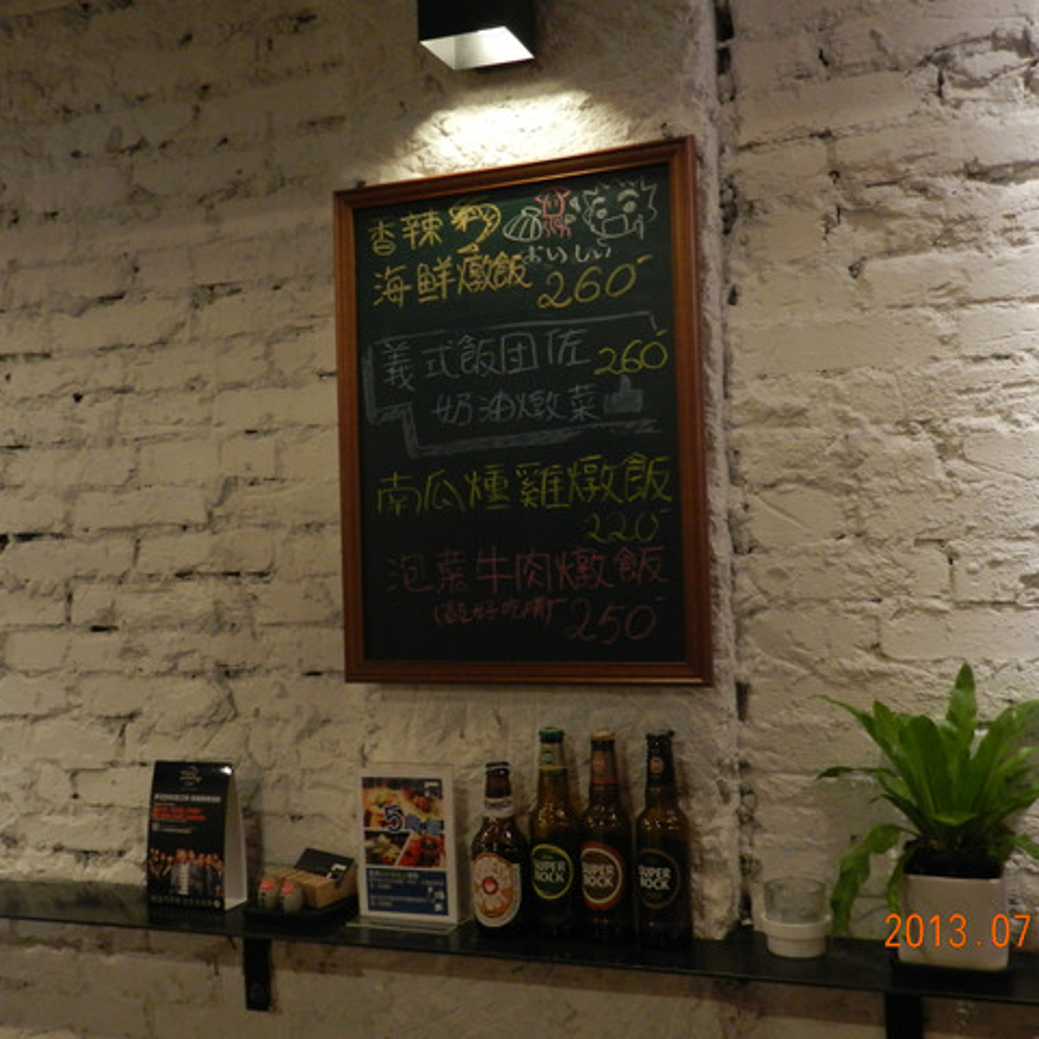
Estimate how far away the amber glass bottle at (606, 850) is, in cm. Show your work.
Endpoints: (602, 733), (606, 942)
True span ~ 23.9 cm
Span in pixels = sqrt((606 - 602)**2 + (942 - 733)**2) = 209 px
Focal length ~ 1280 px
Distance from the camera = focal length * true span / span in pixels = 1280 * 23.9 / 209 = 146.4 cm
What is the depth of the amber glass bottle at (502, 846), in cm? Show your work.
Endpoints: (500, 760), (500, 933)
True span ~ 20.4 cm
Span in pixels = 933 - 760 = 173 px
Distance from the camera = focal length * true span / span in pixels = 1280 * 20.4 / 173 = 150.9 cm
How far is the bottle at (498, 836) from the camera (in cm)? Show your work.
Endpoints: (498, 760), (498, 933)
True span ~ 20.4 cm
Span in pixels = 933 - 760 = 173 px
Distance from the camera = focal length * true span / span in pixels = 1280 * 20.4 / 173 = 150.9 cm
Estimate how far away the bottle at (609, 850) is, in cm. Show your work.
Endpoints: (602, 732), (606, 942)
True span ~ 24.0 cm
Span in pixels = sqrt((606 - 602)**2 + (942 - 732)**2) = 210 px
Distance from the camera = focal length * true span / span in pixels = 1280 * 24.0 / 210 = 146.3 cm
